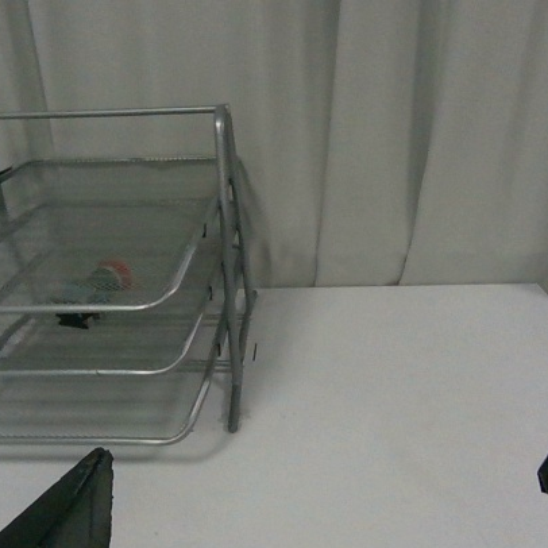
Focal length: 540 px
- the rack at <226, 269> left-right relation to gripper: left
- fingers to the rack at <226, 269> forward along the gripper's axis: 37 cm
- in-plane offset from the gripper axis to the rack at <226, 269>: left 5 cm, then down 12 cm
